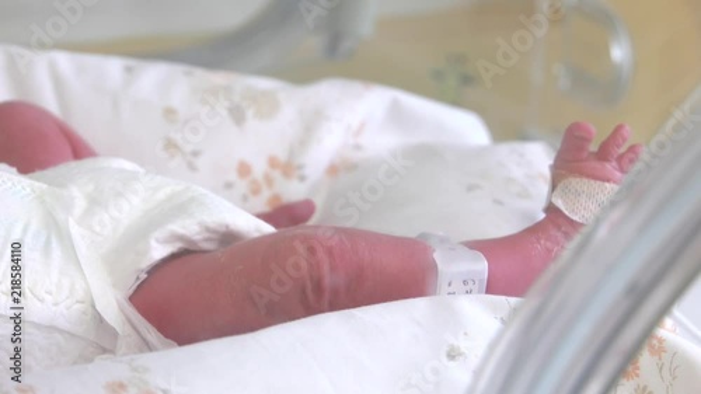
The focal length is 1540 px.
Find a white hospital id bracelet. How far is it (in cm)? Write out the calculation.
Position in the image: (456, 267)
Endpoints: (425, 233), (482, 293)
Apparent size = sqrt((482 - 425)^2 + (293 - 233)^2) = 83 px
Actual size ≈ 3.1 cm
Distance = focal length * actual size / apparent size = 1540 * 3.1 / 83 = 57.5 cm
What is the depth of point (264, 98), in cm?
76.2
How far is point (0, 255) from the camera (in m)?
0.555
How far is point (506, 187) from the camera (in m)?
0.698
